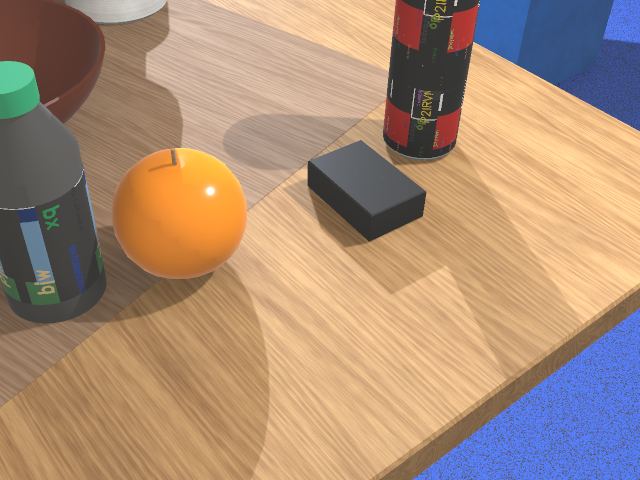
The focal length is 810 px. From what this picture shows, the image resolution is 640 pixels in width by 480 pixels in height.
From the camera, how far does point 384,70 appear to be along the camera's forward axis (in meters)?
0.661

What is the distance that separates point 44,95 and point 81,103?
77mm

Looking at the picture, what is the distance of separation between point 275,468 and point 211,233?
12.9 centimetres

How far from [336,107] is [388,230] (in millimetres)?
147

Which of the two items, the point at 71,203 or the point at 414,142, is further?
the point at 414,142

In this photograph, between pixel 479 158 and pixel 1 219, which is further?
pixel 479 158

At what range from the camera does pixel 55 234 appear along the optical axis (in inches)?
16.15

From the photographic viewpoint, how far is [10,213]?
1.293 feet

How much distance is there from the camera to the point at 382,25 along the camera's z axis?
720 millimetres

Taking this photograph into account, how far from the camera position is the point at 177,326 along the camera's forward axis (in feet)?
1.473

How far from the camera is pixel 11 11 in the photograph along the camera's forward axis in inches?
24.63

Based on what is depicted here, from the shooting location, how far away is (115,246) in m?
0.496

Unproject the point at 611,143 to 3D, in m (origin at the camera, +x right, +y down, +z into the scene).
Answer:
(0.214, -0.071, 0.593)

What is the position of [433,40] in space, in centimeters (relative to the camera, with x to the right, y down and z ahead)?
(7.1, -12.5, 50.4)

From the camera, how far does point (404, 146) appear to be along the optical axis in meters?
0.562

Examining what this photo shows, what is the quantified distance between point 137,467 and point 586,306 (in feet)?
0.872

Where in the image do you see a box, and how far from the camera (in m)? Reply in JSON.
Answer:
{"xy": [366, 189], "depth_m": 0.509}

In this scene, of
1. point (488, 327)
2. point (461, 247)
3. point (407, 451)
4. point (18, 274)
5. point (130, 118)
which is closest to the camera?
point (407, 451)
